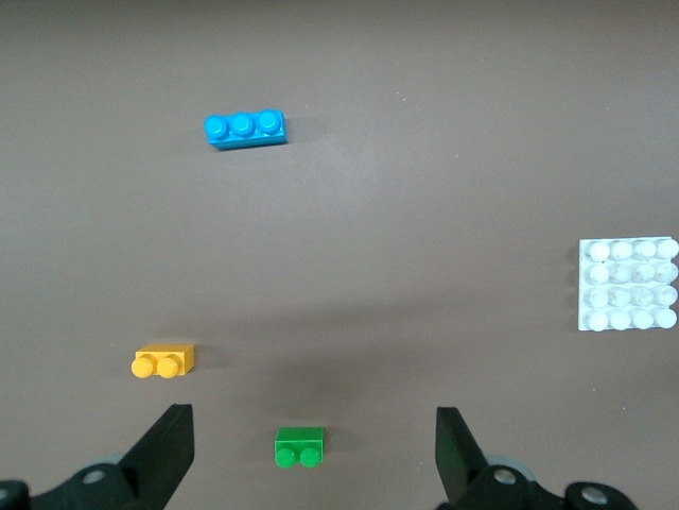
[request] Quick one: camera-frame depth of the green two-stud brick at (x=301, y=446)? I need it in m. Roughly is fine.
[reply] 0.53 m
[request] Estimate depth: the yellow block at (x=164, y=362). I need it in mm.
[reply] 510 mm
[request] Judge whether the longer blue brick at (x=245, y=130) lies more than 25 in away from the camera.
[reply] Nope
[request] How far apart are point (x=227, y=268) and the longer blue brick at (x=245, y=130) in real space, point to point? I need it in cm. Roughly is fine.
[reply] 18 cm
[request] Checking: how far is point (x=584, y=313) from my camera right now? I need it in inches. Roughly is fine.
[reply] 22 in
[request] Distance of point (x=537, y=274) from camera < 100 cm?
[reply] Yep
